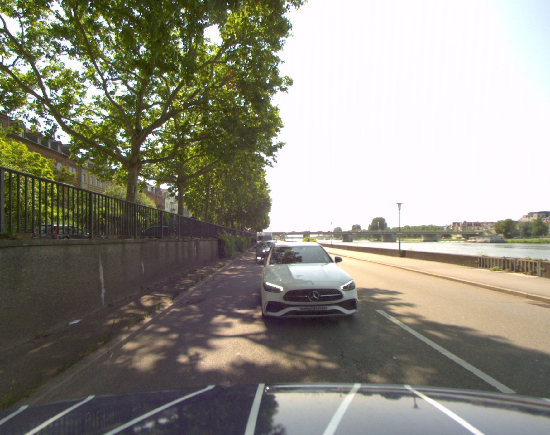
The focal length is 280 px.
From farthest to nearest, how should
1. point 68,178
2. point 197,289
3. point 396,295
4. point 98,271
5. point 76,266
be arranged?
1. point 68,178
2. point 197,289
3. point 396,295
4. point 98,271
5. point 76,266

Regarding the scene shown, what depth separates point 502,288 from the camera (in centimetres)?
905

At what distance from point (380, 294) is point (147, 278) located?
680 cm

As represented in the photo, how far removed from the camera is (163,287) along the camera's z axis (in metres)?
8.84

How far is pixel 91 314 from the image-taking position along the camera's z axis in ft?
17.2

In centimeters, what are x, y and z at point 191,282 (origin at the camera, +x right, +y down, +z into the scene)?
(-306, 238, 1008)

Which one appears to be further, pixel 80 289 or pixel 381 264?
pixel 381 264

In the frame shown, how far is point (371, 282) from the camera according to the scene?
34.7 ft

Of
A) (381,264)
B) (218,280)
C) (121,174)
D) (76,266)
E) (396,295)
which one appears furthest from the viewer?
(121,174)

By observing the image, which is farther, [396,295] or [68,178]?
[68,178]

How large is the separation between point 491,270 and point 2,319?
16148 mm

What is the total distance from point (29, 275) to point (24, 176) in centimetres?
2481

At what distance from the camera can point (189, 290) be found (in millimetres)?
8181

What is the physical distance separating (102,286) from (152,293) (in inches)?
95.0

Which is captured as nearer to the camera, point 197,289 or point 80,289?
point 80,289

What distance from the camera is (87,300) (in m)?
5.15

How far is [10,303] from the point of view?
3.55 metres

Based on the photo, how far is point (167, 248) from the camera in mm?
9753

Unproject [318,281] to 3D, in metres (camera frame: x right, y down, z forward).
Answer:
(0.82, 1.25, 5.42)

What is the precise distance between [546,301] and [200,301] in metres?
8.86

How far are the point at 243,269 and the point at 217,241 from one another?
17.6ft

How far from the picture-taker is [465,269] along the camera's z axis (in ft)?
46.1

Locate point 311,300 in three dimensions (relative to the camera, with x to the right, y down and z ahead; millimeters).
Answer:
(653, 1505, 5030)
